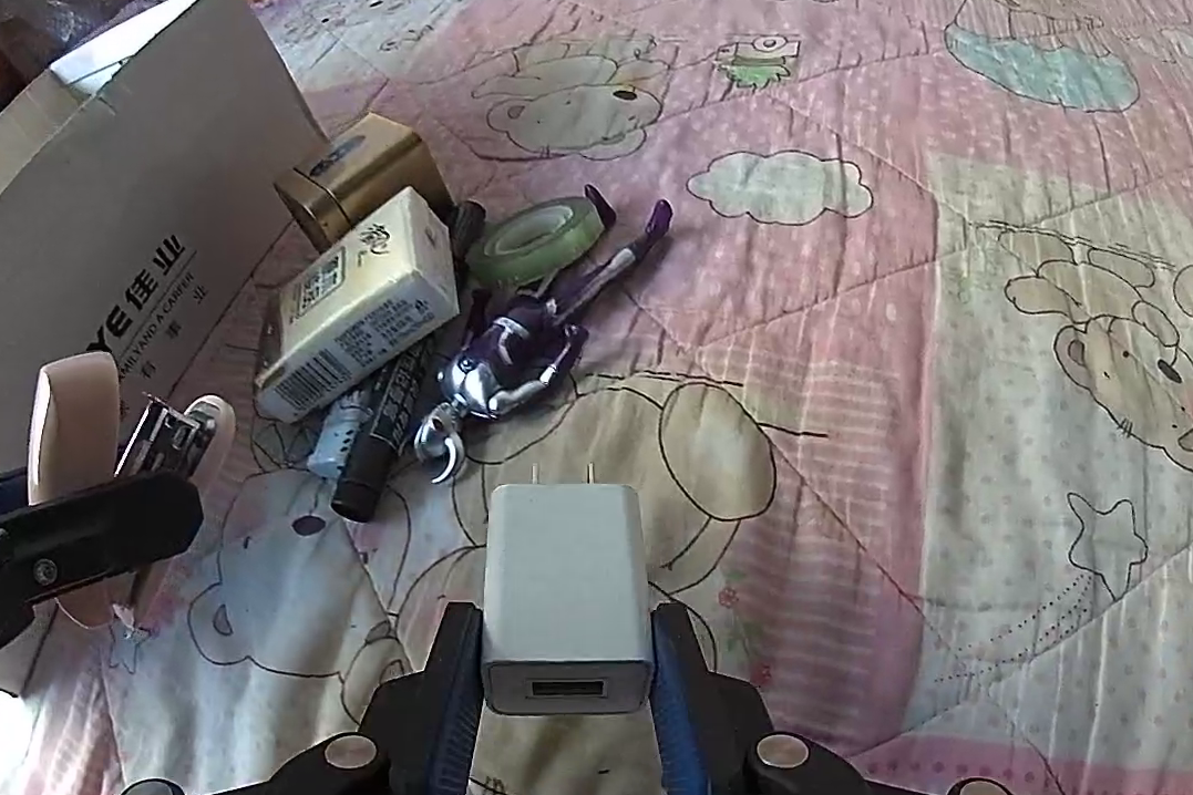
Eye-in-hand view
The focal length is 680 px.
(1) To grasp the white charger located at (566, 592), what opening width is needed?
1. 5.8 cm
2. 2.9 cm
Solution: 2
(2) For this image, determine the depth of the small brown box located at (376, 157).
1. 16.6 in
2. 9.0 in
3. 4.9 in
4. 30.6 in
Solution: 2
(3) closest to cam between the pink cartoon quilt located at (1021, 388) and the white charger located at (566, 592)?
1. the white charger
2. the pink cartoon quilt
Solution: 1
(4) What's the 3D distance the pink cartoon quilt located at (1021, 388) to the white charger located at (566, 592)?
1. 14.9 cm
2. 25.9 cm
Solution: 1
